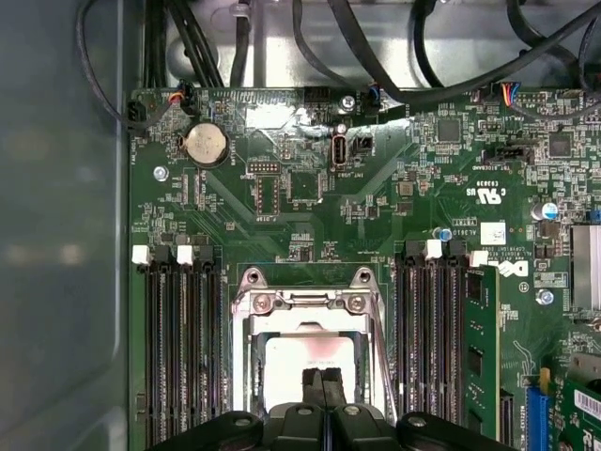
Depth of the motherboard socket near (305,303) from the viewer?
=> 18.4 centimeters
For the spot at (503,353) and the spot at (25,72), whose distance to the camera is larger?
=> The spot at (503,353)
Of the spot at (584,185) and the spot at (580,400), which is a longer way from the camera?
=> The spot at (584,185)
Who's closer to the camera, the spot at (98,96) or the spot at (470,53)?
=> The spot at (98,96)
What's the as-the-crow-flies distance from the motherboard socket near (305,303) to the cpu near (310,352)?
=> 2.4 centimeters
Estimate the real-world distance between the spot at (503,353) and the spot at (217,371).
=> 14.7 centimeters
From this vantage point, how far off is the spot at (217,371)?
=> 18.6 centimeters
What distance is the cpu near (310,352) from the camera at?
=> 18.0 centimeters
